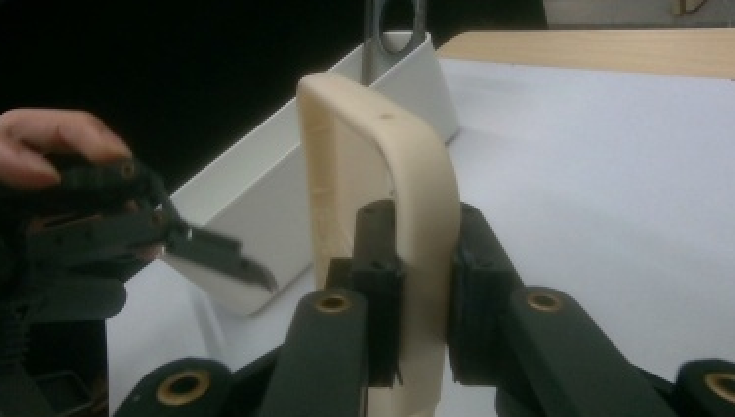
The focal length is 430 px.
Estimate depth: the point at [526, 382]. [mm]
67 mm.
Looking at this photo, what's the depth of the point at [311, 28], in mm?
865 mm.
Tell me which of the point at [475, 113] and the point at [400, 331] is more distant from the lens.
The point at [475, 113].
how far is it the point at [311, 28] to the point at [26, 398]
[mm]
837 mm.
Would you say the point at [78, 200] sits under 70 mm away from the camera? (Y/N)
N.
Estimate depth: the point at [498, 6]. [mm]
1273 mm.
